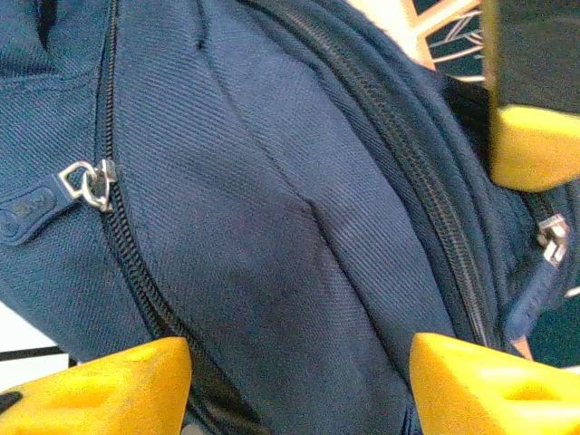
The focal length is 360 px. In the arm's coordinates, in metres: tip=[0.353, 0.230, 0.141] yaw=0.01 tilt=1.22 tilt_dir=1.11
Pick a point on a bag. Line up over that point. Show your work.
Bag: at (296, 213)
Going straight down, the gripper lands at: (224, 365)
Offset right in the image ≈ -0.010 m (measured in the arm's xy plane; from this camera angle, the point appears right of the landing spot)
Offset up in the image ≈ 0.035 m
Image right, in the arm's axes = (cos(yaw), sin(yaw)) = (cos(0.01), sin(0.01)) = (1.000, 0.010)
Image up, in the arm's axes = (-sin(yaw), cos(yaw)) = (-0.010, 1.000)
Move = offset right × image right + offset up × image up = -0.010 × (1.000, 0.010) + 0.035 × (-0.010, 1.000) = (-0.010, 0.035) m
Goal = tip + move = (0.353, 0.230) + (-0.010, 0.035) = (0.343, 0.265) m
Length of the move = √((-0.010)² + 0.035²) = 0.036 m
Lined up before moving (within 0.02 m)? 0.036 ≥ 0.02, so no
